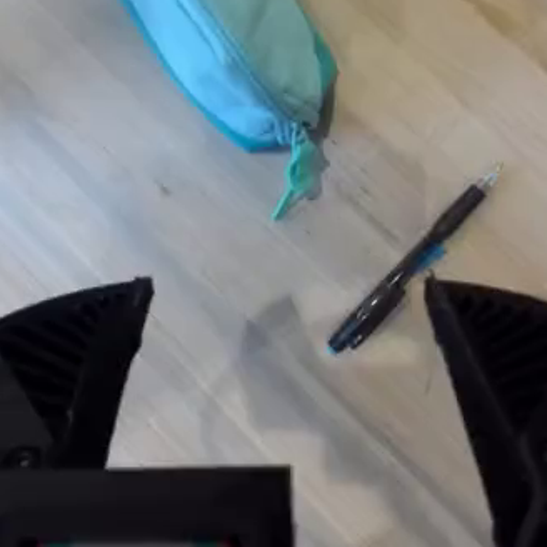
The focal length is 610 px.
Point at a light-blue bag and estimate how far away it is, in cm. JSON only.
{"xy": [219, 15], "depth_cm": 29.3}
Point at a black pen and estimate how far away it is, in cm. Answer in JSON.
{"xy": [379, 304], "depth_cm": 36.0}
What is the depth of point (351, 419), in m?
0.37
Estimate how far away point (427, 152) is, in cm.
36.8
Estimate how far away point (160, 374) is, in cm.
38.6
